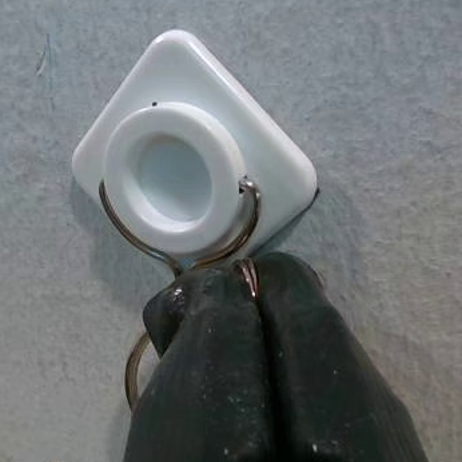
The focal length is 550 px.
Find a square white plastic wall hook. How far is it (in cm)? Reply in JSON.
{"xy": [180, 131], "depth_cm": 9.7}
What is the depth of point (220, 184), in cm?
9.7
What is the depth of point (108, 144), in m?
0.105
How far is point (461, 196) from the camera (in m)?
0.088
